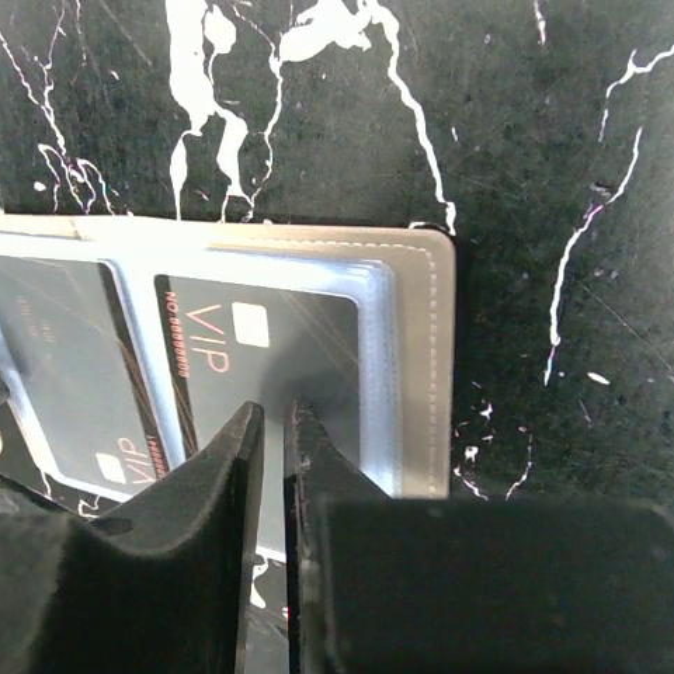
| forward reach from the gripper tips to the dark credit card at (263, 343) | 15 millimeters |
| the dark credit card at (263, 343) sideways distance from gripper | Left: 2 millimeters |
